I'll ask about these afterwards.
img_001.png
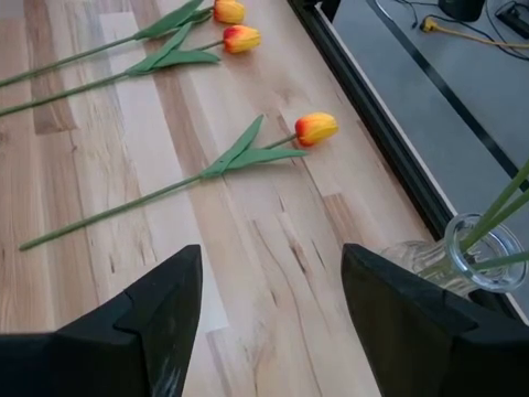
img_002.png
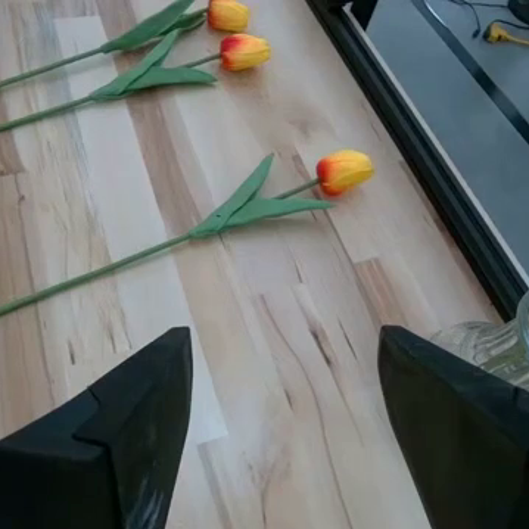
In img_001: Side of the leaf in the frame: left.
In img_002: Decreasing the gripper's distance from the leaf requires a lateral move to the left.
